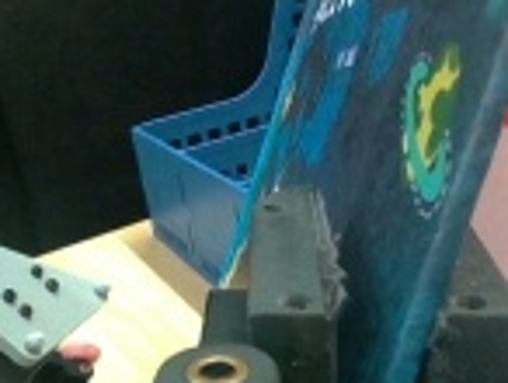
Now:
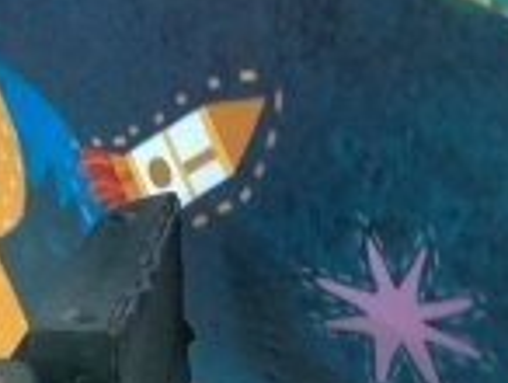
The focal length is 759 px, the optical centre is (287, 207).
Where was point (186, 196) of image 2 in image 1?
out of view
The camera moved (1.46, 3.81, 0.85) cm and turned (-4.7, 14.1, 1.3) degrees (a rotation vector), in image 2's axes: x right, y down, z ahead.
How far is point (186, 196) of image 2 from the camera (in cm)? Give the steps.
In image 1: out of view, so can't triangulate
Estimated depth ≈ 10.7 cm
